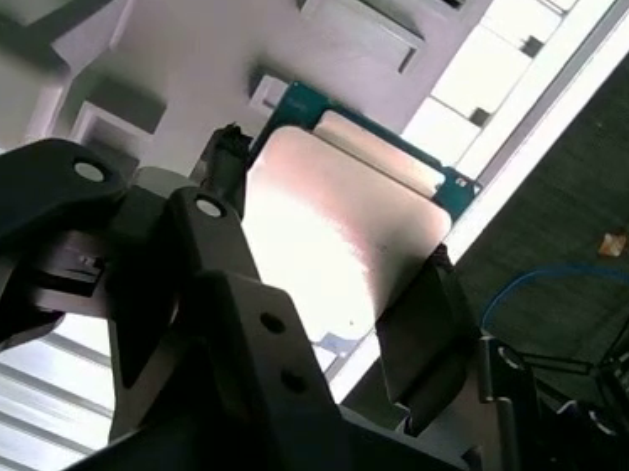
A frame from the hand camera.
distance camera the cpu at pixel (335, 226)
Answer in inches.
~5.9 inches
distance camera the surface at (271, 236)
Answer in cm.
~14.9 centimetres
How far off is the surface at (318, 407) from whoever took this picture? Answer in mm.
~79 millimetres
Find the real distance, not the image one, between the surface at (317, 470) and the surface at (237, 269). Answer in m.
~0.039 metres
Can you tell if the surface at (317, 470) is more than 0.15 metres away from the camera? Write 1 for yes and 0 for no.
0
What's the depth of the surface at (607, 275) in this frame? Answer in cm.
~134.9 centimetres
